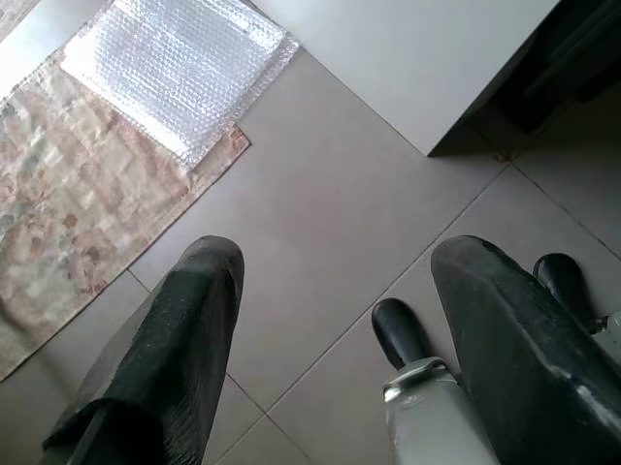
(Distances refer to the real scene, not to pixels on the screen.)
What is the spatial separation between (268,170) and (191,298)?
616 mm

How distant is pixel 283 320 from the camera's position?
2.202 feet

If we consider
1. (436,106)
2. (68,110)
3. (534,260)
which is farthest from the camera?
(68,110)

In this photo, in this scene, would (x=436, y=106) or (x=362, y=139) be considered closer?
(x=436, y=106)

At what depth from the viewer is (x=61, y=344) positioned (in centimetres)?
70.9

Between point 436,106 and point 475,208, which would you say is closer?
point 436,106

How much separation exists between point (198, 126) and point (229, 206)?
5.78 inches

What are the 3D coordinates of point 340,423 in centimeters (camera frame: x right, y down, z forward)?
(4.4, 32.3, 66.0)

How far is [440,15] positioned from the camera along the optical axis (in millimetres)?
334

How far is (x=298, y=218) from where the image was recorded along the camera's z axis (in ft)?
2.194

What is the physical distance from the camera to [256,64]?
664 millimetres

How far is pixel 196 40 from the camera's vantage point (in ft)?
2.198

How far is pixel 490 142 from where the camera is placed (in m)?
0.641

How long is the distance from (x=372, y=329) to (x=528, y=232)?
0.298 meters

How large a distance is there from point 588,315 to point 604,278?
0.236 feet

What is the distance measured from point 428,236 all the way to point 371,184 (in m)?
0.128

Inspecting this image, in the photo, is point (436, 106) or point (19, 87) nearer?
point (436, 106)

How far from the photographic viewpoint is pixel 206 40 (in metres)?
0.668

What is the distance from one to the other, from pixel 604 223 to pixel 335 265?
431 millimetres

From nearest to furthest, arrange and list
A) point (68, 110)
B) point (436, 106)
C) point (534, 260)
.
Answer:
point (436, 106) < point (534, 260) < point (68, 110)

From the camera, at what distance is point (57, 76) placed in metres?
0.707

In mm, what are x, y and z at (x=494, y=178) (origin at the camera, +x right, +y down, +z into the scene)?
(293, -86, 640)

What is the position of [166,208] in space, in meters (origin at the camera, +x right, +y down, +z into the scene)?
(-0.257, -0.040, 0.689)
